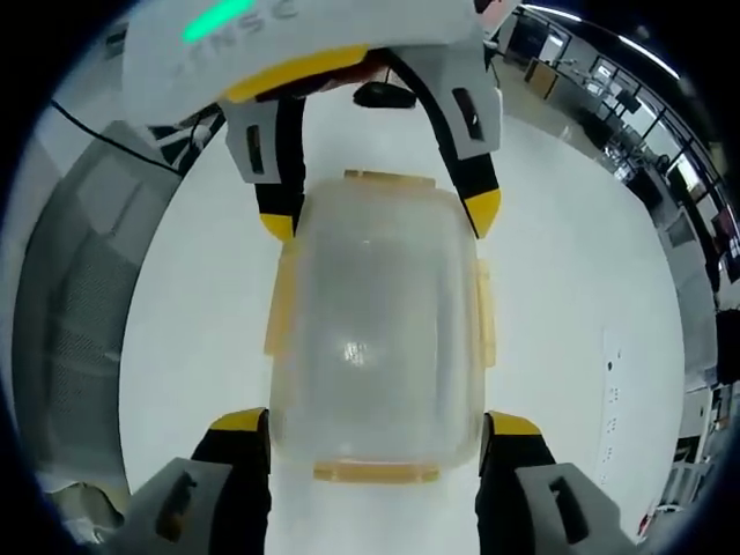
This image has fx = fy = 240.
i need the depth for the surface at column 252, row 231 8.4 inches.
i need the depth for the surface at column 274, row 265 8.0 inches.
which one is more distant the surface at column 369, row 88 or the surface at column 266, row 357 The surface at column 369, row 88.
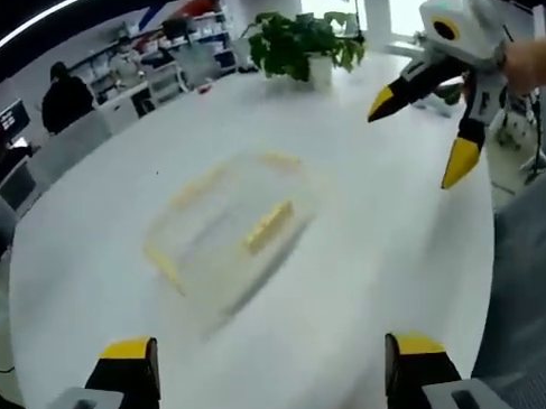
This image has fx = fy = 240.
i need the depth for the surface at column 443, row 216 10.3 inches.
i need the depth for the surface at column 251, row 331 7.9 inches.
which one is more distant the surface at column 220, row 221 or the surface at column 247, row 183 The surface at column 247, row 183.
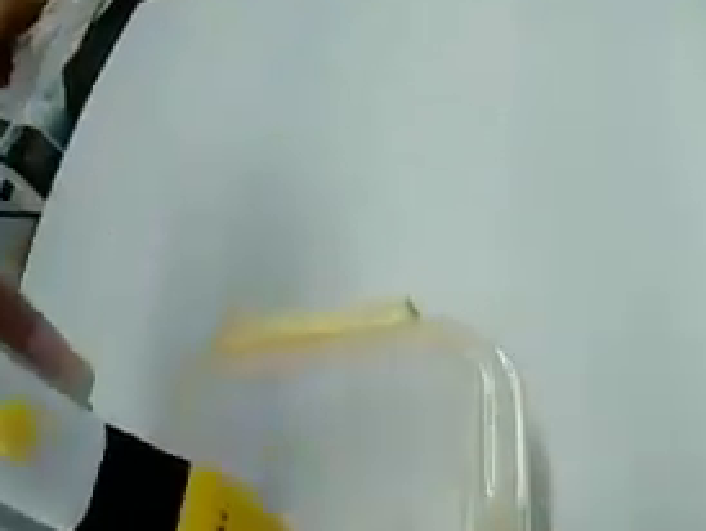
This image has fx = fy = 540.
i need the depth for the surface at column 112, row 29 28.2 inches.
i need the depth for the surface at column 560, row 426 7.1 inches.
